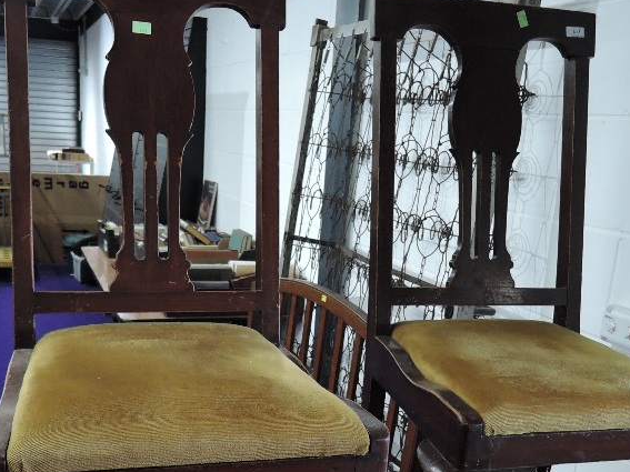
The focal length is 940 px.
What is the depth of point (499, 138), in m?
1.472
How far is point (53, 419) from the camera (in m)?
1.091
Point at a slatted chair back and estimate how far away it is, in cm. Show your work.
Position in the image: (482, 148)
Edge pixels: (482, 1), (482, 304)
Size in pixels = 304 − 1 = 303 px
Physical size ≈ 47.5 cm
Distance = focal length × physical size / size in pixels = 940 × 47.5 / 303 = 147.4 cm
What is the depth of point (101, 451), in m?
1.077
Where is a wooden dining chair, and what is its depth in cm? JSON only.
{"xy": [526, 364], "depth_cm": 130.8}
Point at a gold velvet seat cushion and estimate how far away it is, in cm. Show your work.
Position in the image: (170, 402)
Edge pixels: (17, 402), (353, 412)
Size in pixels = √((353 − 17)² + (412 − 402)²) = 336 px
Physical size ≈ 41.1 cm
Distance = focal length × physical size / size in pixels = 940 × 41.1 / 336 = 115.0 cm
